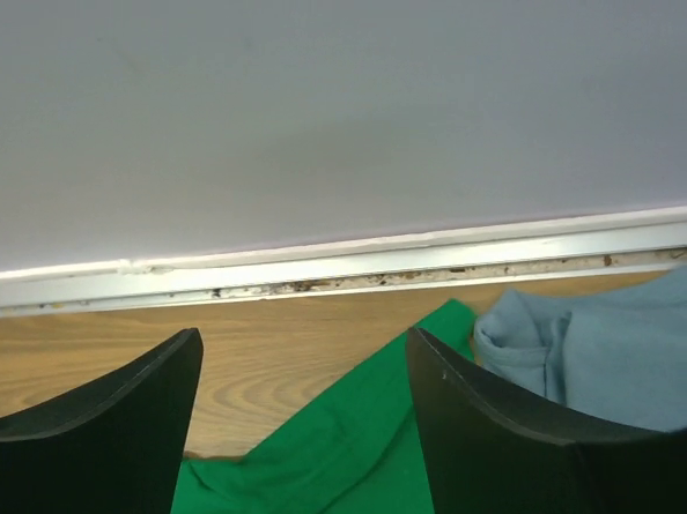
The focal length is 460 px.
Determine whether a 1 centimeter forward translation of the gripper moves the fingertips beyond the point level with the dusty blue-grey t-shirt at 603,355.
no
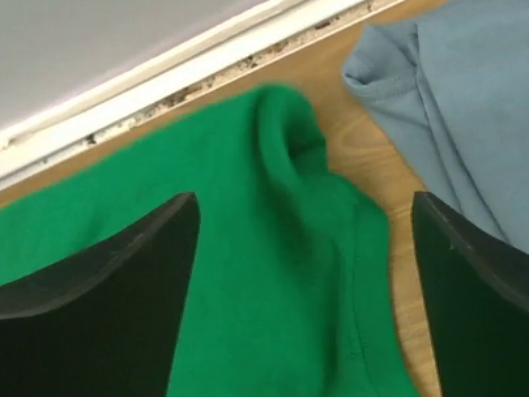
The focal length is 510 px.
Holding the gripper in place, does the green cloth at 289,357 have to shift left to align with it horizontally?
no
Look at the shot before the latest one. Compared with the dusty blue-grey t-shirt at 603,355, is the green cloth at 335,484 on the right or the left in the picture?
left
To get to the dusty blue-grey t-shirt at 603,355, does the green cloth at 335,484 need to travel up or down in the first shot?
up
